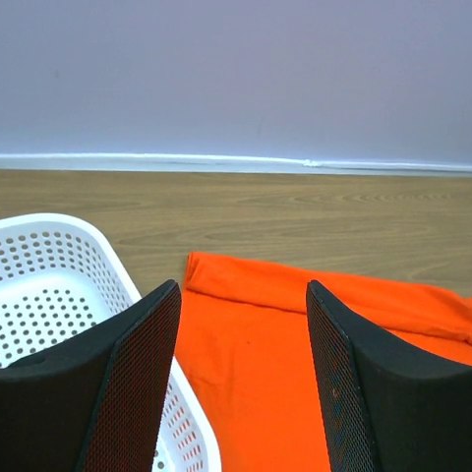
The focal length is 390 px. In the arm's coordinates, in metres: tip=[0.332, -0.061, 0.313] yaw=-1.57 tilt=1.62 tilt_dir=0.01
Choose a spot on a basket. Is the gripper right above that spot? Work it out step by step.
Basket: pixel (29, 280)
Going straight down, the gripper lands at: (195, 445)
Error right in the image ≈ -0.207 m
Error up in the image ≈ 0.176 m
Image right, in the arm's axes = (cos(yaw), sin(yaw)) = (cos(-1.57), sin(-1.57)) = (0.001, -1.000)
Image up, in the arm's axes = (-sin(yaw), cos(yaw)) = (1.000, 0.001)
Move = error right × image right + error up × image up = -0.207 × (0.001, -1.000) + 0.176 × (1.000, 0.001) = (0.176, 0.207) m
Target = tip + move = (0.332, -0.061) + (0.176, 0.207) = (0.508, 0.146) m
Distance to move = √(0.176² + 0.207²) = 0.272 m
Lined up (within 0.02 m)? 0.272 ≥ 0.02, so no
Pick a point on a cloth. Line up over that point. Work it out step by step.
Cloth: pixel (242, 344)
Going straight down, the gripper lands at: (195, 445)
Error right in the image ≈ 0.048 m
Error up in the image ≈ 0.126 m
Image right, in the arm's axes = (cos(yaw), sin(yaw)) = (cos(-1.57), sin(-1.57)) = (0.001, -1.000)
Image up, in the arm's axes = (-sin(yaw), cos(yaw)) = (1.000, 0.001)
Move = error right × image right + error up × image up = 0.048 × (0.001, -1.000) + 0.126 × (1.000, 0.001) = (0.126, -0.048) m
Target = tip + move = (0.332, -0.061) + (0.126, -0.048) = (0.458, -0.109) m
Distance to move = √(0.126² + (-0.048)²) = 0.135 m
Lined up before moving (within 0.02 m)? 0.135 ≥ 0.02, so no
